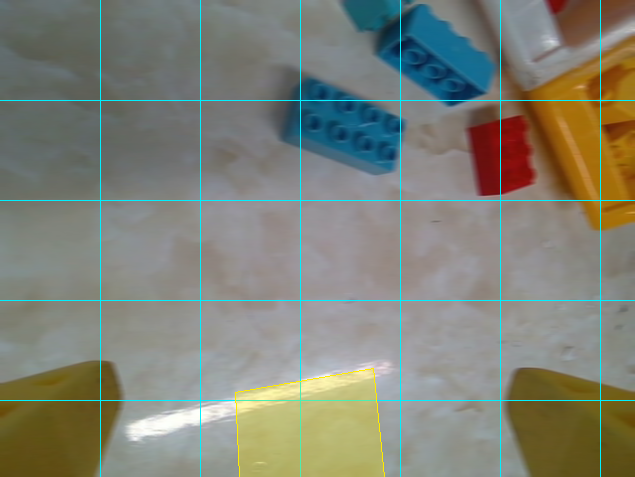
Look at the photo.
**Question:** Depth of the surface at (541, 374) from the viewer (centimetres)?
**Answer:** 8.4

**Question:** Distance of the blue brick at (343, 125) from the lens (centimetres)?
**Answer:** 20.8

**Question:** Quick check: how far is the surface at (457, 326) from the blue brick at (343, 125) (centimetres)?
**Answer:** 16.2

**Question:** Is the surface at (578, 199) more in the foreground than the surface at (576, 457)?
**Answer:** no

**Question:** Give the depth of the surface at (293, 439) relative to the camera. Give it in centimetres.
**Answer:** 22.6

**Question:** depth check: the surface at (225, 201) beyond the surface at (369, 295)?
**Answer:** no

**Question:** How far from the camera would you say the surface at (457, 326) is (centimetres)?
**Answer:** 27.3

